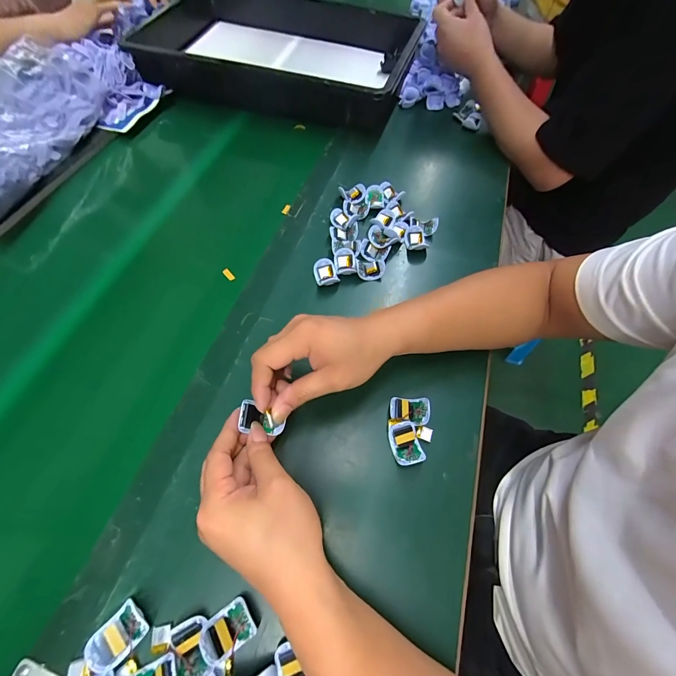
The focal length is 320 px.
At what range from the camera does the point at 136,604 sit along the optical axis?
0.888 ft

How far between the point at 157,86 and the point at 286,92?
0.278 meters

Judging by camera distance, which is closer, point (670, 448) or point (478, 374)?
point (670, 448)

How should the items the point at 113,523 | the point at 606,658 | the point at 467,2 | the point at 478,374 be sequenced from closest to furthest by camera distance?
1. the point at 606,658
2. the point at 113,523
3. the point at 478,374
4. the point at 467,2

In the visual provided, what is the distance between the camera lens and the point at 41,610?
14.88 inches

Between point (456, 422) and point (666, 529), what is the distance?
172mm

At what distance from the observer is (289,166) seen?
2.375ft

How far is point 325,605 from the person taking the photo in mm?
209

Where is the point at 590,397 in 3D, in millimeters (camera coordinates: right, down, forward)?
(903, 212, 1148)

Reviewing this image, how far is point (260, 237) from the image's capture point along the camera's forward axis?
2.705 feet

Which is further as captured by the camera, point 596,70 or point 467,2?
point 467,2

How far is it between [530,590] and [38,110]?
3.554 feet

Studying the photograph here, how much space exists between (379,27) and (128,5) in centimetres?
55.8

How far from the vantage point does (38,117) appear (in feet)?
2.015

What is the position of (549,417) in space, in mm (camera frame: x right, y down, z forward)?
(772, 291, 1169)

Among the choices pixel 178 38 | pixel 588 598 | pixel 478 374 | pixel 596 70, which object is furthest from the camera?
pixel 178 38

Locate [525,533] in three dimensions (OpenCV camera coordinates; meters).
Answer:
(0.199, 0.208, 0.341)

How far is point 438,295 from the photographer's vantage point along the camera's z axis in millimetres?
354

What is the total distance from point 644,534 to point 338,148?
2.152 feet

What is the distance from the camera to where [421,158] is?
604mm

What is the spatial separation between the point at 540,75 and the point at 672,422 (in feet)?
3.089

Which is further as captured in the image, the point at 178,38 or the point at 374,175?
the point at 178,38

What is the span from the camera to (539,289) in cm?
35.3
